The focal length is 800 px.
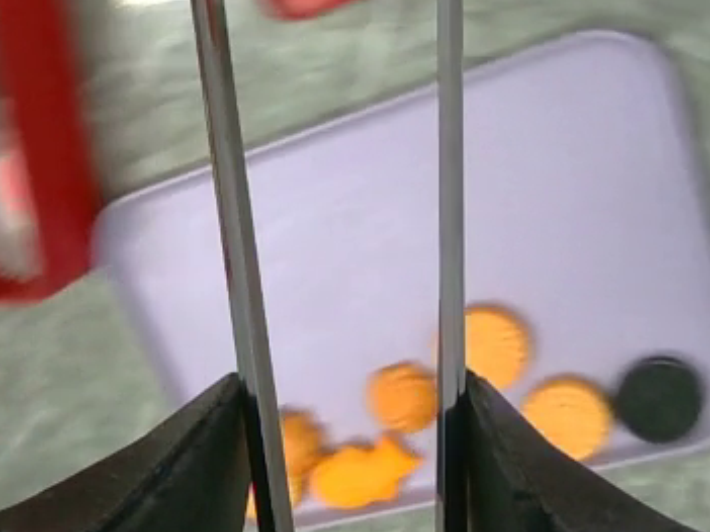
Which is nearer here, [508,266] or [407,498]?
[508,266]

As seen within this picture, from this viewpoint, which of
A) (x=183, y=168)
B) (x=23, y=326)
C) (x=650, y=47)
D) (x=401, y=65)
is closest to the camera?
(x=650, y=47)

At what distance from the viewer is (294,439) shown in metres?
0.45

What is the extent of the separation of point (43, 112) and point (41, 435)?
8.66 inches

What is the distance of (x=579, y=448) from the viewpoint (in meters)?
0.42

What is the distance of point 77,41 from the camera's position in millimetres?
418

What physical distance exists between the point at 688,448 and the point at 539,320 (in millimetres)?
105

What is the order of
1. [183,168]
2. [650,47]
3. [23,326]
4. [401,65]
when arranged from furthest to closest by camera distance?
[23,326] > [183,168] > [401,65] > [650,47]

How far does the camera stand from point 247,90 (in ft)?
1.34

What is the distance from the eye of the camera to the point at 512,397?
0.43 meters

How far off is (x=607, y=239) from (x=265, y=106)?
0.604 ft

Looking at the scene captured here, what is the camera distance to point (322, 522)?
468mm

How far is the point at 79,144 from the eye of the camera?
42.2cm

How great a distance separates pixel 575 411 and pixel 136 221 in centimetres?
25.7

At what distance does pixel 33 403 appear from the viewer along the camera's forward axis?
0.50 m

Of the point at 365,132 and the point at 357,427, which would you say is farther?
the point at 357,427

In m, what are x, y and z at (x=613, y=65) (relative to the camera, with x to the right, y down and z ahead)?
(0.119, -0.092, 0.365)

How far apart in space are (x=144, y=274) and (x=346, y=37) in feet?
0.57

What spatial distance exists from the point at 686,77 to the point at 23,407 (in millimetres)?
425

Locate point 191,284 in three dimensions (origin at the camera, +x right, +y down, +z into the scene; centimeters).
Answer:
(-9.1, 1.0, 44.6)

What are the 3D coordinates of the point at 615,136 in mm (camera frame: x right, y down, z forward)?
(124, -61, 374)

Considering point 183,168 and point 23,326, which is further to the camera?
point 23,326

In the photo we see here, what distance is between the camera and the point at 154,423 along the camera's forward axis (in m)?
0.48
